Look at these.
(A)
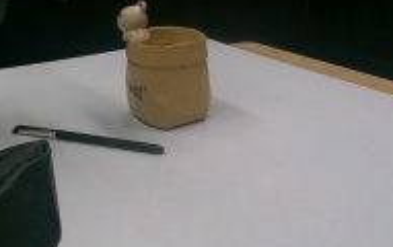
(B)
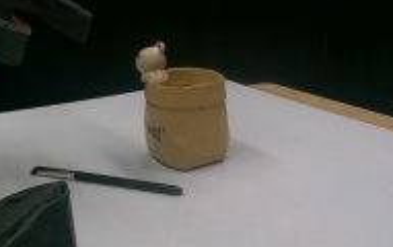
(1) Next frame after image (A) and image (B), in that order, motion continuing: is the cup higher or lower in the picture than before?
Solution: lower
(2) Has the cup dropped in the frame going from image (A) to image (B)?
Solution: yes
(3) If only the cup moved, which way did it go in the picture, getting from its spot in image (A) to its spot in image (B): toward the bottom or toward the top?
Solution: toward the bottom
